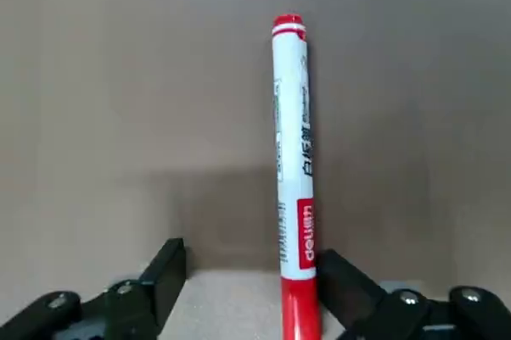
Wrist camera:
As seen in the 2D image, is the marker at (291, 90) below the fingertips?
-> no
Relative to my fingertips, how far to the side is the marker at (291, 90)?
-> right: 0.017 m
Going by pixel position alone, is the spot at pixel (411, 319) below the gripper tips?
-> yes
